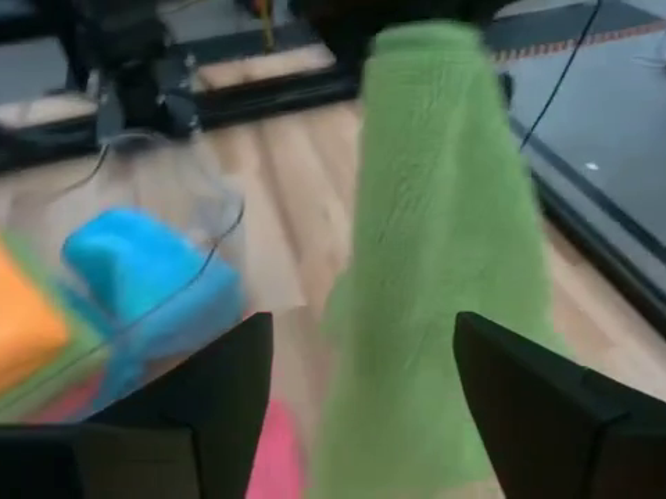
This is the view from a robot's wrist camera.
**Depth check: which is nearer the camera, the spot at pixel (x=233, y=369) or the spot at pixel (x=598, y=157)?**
spot at pixel (x=233, y=369)

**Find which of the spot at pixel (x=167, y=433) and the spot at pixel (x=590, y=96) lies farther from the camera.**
spot at pixel (x=590, y=96)

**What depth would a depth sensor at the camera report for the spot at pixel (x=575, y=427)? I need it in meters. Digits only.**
0.065

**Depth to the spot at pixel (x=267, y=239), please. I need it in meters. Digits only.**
0.442

